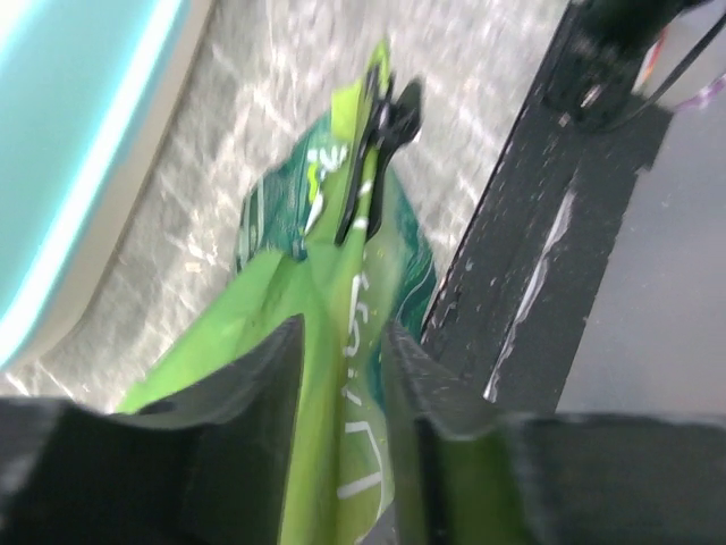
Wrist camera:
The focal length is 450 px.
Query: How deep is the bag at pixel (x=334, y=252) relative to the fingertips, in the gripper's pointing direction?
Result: 3.8cm.
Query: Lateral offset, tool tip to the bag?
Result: 0.5cm left.
